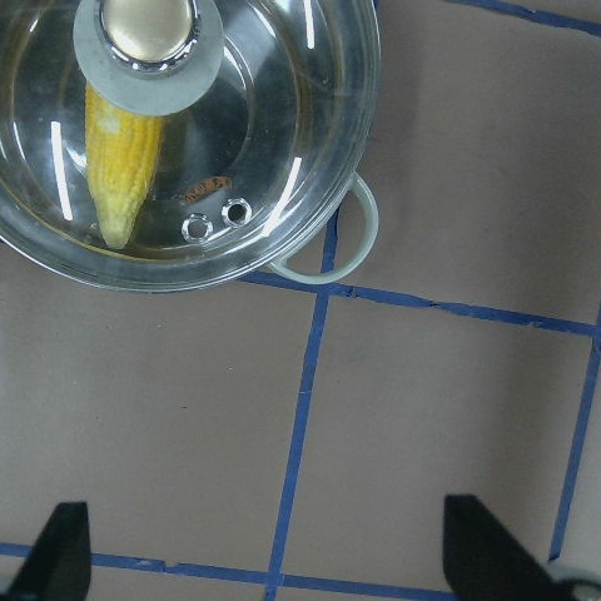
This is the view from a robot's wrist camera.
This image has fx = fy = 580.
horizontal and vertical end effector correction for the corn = 3 inches to the left and 5 inches up
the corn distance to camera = 14 inches
